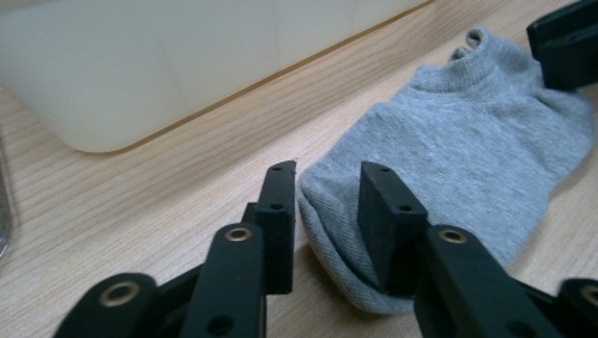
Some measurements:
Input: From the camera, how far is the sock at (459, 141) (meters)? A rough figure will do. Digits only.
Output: 0.12
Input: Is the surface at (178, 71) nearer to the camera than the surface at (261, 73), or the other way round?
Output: surface at (178, 71)
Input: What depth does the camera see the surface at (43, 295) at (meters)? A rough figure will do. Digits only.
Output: 0.11
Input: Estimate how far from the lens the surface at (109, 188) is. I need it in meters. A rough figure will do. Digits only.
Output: 0.14
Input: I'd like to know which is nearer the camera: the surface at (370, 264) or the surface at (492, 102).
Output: surface at (370, 264)
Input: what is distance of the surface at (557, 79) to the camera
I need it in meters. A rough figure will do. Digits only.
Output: 0.15
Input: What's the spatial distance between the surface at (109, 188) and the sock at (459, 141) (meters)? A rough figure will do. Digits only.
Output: 0.15
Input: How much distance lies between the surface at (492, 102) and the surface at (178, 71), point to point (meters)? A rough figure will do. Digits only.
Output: 0.15
